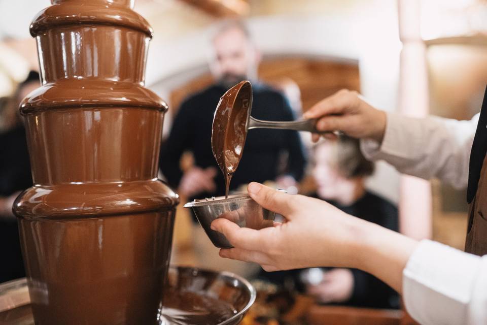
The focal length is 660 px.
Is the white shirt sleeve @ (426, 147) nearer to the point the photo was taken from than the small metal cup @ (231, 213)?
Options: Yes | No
No
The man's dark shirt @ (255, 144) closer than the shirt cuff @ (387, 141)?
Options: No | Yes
No
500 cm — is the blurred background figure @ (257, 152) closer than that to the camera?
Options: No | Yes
Yes
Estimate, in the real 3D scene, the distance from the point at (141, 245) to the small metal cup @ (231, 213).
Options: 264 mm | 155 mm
155 mm
